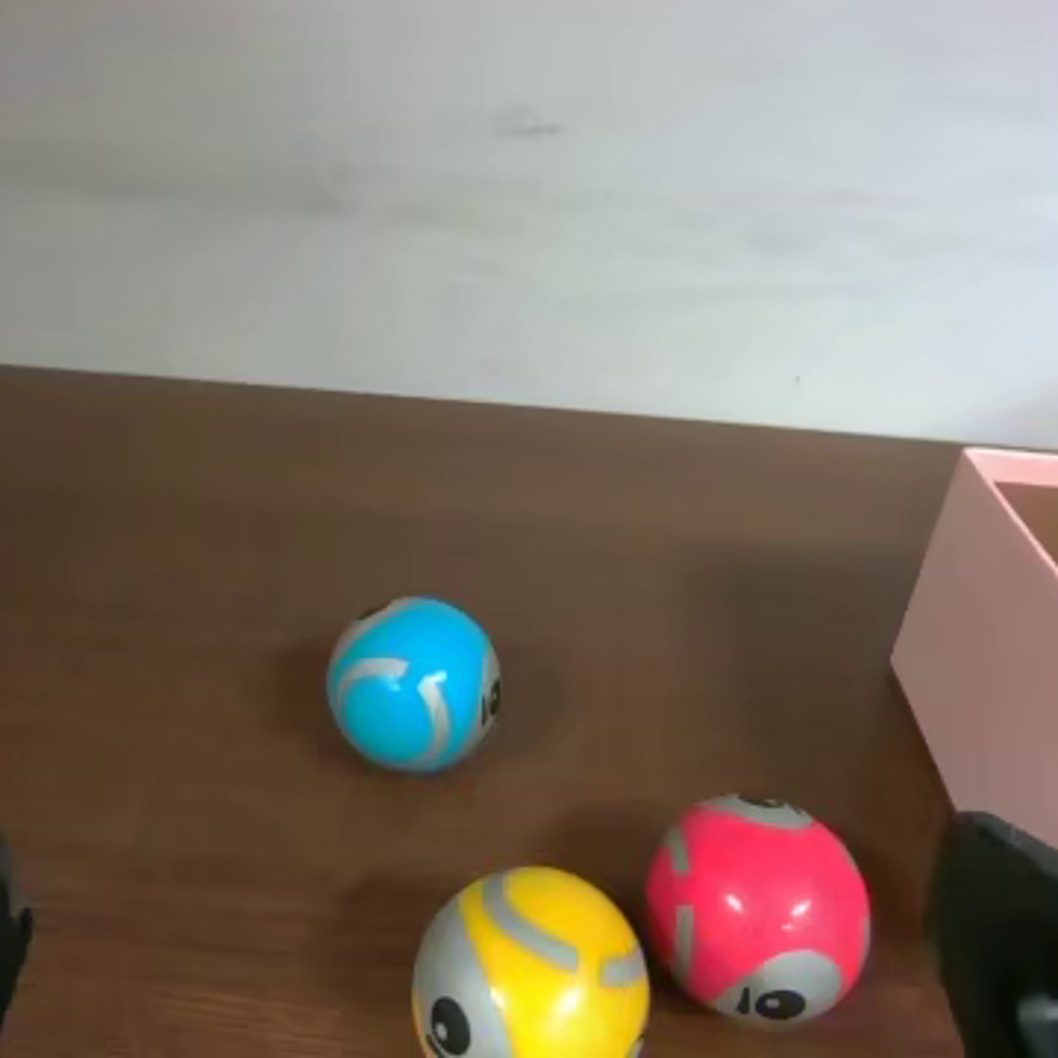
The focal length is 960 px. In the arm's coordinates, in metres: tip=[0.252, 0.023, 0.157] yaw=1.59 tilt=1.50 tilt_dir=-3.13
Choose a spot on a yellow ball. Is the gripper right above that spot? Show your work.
Yellow ball: at (530, 988)
Going straight down, the gripper lands: below the image
Error right in the image ≈ 0.019 m
Error up in the image ≈ 0.072 m
Image right, in the arm's axes = (cos(yaw), sin(yaw)) = (cos(1.59), sin(1.59)) = (-0.019, 1.000)
Image up, in the arm's axes = (-sin(yaw), cos(yaw)) = (-1.000, -0.019)
Move = error right × image right + error up × image up = 0.019 × (-0.019, 1.000) + 0.072 × (-1.000, -0.019) = (-0.072, 0.018) m
Target = tip + move = (0.252, 0.023) + (-0.072, 0.018) = (0.180, 0.041) m
Distance to move = √((-0.072)² + 0.018²) = 0.074 m
Lined up (within 0.02 m)? 0.074 ≥ 0.02, so no
